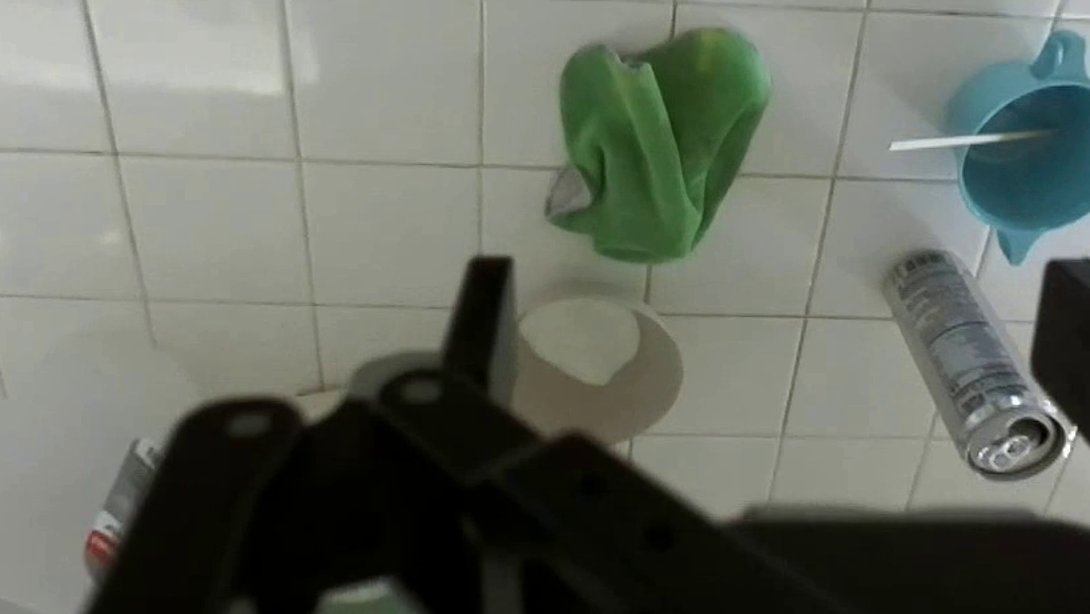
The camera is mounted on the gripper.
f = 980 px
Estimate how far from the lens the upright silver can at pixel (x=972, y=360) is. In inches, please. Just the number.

21.6

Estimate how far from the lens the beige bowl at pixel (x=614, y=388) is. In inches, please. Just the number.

26.5

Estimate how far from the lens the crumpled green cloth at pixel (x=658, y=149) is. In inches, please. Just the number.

22.3

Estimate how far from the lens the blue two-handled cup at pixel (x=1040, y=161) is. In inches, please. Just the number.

23.5

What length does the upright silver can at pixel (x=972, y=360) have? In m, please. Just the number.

0.155

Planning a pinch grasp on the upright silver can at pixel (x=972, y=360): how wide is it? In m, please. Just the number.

0.052

